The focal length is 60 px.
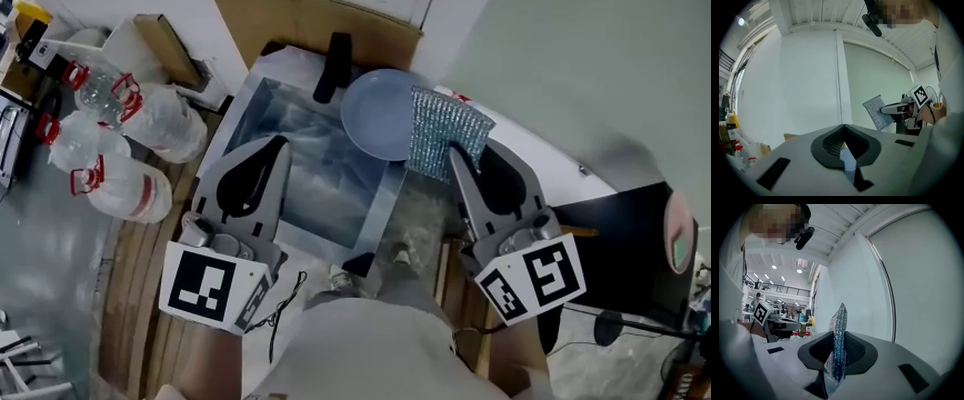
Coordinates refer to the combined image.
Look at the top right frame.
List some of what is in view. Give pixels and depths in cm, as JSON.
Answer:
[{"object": "scrubber", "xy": [877, 112], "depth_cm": 19.9}]

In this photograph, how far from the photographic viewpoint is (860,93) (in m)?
0.860

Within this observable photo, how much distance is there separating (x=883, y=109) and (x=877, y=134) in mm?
168

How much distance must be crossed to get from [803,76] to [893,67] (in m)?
2.119

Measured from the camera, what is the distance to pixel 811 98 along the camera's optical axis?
1.634 ft

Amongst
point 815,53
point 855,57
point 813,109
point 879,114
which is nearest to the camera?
point 879,114

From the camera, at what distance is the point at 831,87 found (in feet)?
1.831

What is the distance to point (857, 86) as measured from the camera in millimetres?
870

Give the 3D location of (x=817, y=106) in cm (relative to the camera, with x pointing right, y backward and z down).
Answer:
(-22.6, -49.7, 8.7)

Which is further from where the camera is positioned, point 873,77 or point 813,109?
point 873,77

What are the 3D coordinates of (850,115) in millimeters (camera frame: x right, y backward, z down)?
(72, -532, 179)

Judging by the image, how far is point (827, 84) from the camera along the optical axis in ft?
1.822

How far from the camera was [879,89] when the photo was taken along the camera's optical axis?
38.21 inches

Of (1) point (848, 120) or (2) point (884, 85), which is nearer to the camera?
(1) point (848, 120)

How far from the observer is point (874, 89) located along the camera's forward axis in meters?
0.942

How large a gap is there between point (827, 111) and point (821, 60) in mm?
564

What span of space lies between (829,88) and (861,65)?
82.5 centimetres

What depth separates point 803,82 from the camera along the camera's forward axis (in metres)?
0.505
